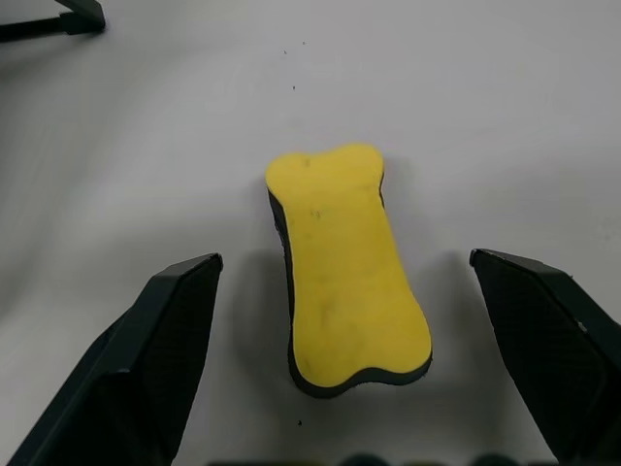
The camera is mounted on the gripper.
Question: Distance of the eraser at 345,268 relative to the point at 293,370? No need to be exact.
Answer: Around 28 mm

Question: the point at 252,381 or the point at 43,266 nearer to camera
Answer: The point at 252,381

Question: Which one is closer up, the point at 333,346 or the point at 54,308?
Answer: The point at 333,346

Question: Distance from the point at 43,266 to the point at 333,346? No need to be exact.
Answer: Around 98 mm

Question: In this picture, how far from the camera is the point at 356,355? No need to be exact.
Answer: Around 85 mm

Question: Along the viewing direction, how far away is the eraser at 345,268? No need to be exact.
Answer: Around 97 mm

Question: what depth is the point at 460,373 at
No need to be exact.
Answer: Around 95 mm

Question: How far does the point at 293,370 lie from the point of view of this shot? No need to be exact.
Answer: Around 87 mm

